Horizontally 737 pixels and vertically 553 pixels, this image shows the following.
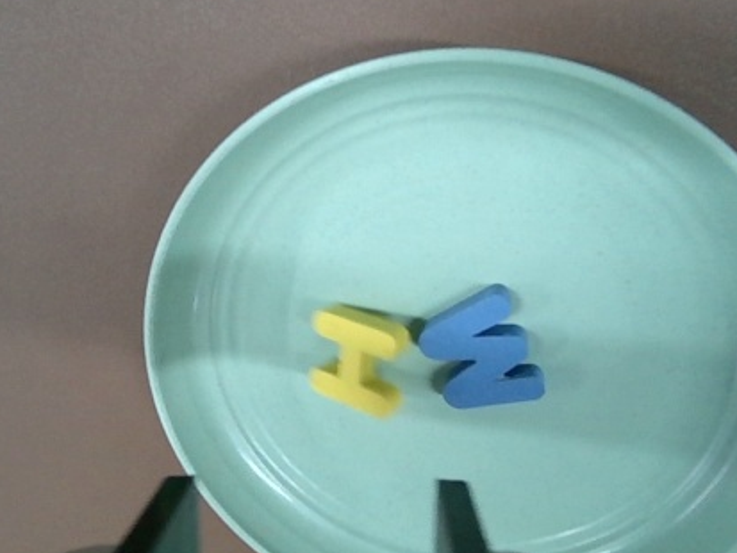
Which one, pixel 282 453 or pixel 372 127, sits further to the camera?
pixel 282 453

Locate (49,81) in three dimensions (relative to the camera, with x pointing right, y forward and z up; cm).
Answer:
(-10.4, 22.3, 6.4)

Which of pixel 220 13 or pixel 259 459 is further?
pixel 259 459

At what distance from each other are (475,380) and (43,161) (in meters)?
0.163

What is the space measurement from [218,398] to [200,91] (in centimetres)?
10.5

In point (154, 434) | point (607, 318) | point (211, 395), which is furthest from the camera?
point (154, 434)

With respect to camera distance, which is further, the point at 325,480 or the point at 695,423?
the point at 325,480

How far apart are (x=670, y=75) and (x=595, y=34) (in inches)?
0.93

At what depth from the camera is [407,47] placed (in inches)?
7.84

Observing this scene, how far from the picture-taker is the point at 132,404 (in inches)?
10.59

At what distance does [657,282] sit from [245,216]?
0.127 meters

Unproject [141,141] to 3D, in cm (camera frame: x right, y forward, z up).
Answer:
(-7.4, 22.5, 4.4)

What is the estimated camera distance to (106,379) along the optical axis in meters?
0.267

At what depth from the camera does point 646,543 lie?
0.229 meters

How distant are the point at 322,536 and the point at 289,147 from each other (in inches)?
5.71

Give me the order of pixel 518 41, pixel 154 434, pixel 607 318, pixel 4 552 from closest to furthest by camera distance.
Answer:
pixel 518 41
pixel 607 318
pixel 154 434
pixel 4 552

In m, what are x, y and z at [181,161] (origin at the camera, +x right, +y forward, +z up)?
(-0.062, 0.226, 0.038)

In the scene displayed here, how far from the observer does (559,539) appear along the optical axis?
0.243 m

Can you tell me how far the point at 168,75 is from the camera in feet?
0.705

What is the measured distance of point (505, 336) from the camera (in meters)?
0.216

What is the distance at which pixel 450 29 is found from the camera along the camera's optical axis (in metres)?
0.195

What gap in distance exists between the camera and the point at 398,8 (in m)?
0.195

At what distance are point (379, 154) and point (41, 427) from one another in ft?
0.611
